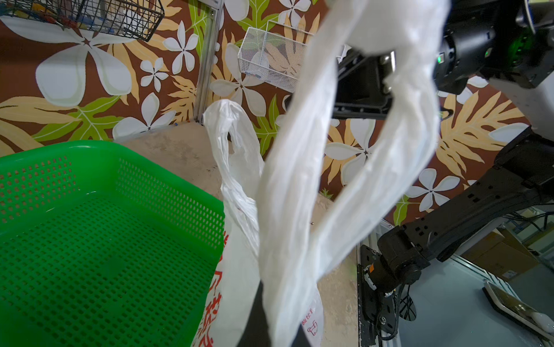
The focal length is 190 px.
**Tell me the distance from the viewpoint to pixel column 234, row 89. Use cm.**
Approx. 75.9 cm

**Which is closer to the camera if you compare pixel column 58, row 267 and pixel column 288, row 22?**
Pixel column 58, row 267

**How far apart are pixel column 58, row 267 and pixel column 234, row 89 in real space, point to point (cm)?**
Approx. 66.0 cm

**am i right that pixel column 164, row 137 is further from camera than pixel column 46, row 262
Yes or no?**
Yes

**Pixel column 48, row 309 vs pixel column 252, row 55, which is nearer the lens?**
Pixel column 48, row 309

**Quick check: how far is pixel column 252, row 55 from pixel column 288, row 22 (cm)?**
Approx. 14.4 cm

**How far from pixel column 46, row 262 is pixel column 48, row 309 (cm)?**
Approx. 6.5 cm

